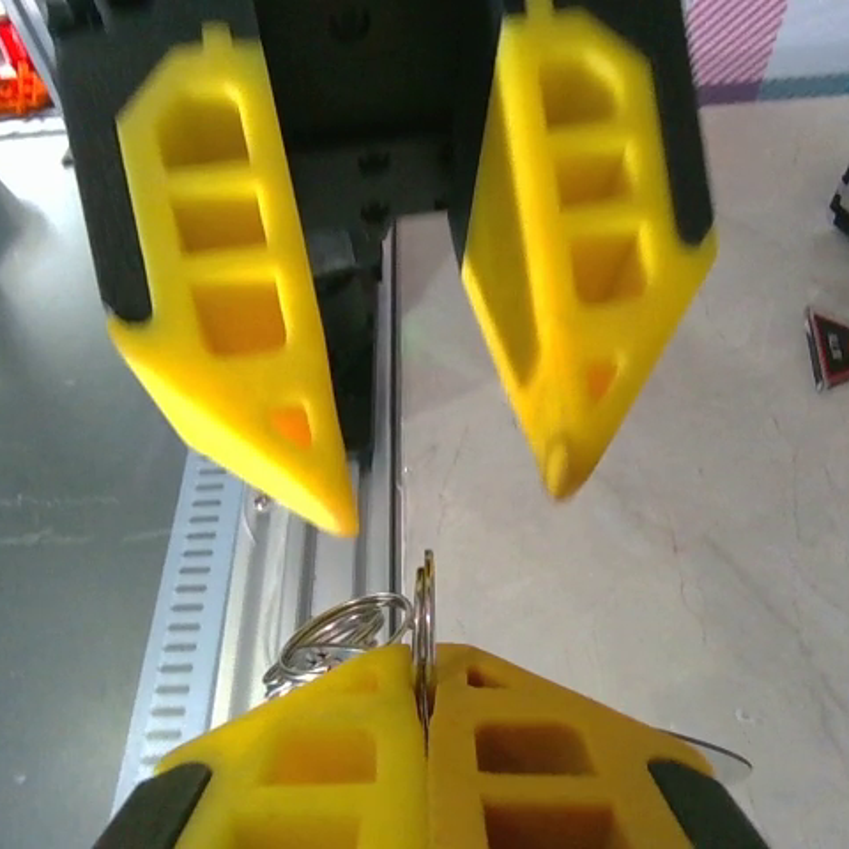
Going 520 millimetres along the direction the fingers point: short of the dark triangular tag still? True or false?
False
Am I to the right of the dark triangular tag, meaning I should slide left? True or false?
False
